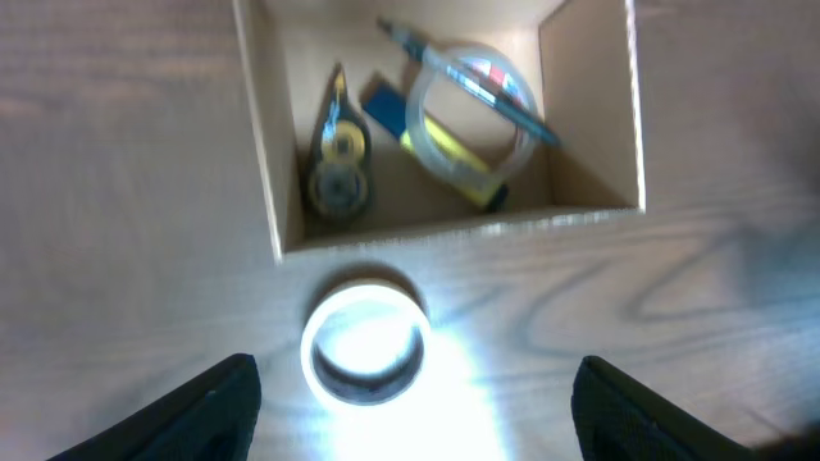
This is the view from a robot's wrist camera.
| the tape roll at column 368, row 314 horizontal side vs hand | Left. |
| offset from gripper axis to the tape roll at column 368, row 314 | Left by 3.3 cm / down by 11.7 cm. |
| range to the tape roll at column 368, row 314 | 30.5 cm. |
